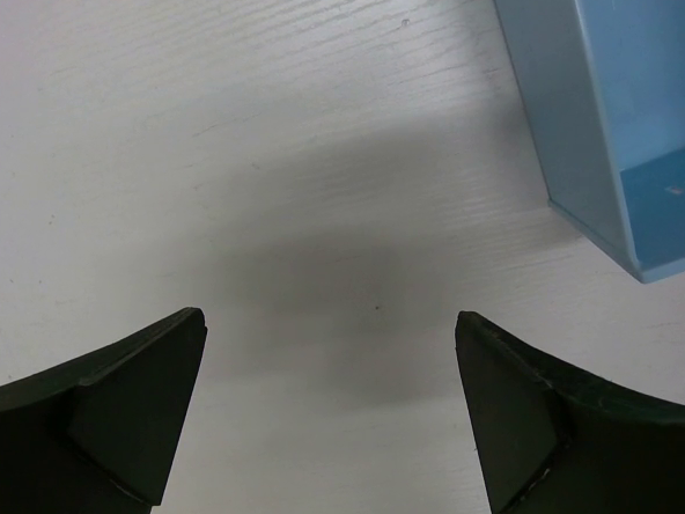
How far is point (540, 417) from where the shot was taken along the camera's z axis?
0.273ft

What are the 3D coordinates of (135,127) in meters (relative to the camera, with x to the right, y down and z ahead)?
(-0.089, -0.056, 0.196)

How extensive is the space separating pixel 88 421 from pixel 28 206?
0.563ft

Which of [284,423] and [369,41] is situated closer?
[369,41]

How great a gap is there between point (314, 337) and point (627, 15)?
0.19 metres

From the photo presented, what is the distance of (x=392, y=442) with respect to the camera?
10.07 inches

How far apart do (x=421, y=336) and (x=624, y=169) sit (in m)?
0.12

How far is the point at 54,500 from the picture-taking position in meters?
0.07

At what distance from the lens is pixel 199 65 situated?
7.30 inches

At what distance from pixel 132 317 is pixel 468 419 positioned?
7.38 inches

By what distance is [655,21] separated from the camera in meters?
0.17

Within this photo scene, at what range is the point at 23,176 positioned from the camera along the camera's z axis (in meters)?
0.21

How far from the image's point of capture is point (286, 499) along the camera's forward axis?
279mm

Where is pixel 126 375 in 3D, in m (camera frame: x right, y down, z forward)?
(-0.048, 0.026, 0.099)

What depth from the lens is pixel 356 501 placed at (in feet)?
0.91

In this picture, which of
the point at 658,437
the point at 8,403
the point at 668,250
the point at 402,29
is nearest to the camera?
the point at 658,437

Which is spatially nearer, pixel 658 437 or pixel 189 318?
pixel 658 437

